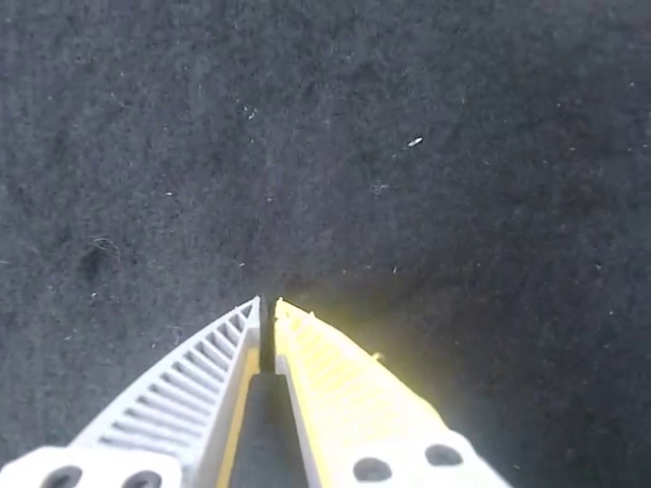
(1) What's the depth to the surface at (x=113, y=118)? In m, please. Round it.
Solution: About 0.14 metres.
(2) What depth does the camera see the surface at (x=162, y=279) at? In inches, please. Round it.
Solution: About 5 inches.
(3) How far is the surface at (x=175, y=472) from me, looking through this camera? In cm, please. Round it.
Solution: About 7 centimetres.
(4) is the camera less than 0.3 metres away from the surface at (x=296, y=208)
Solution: Yes.
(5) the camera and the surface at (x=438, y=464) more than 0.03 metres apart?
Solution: Yes.
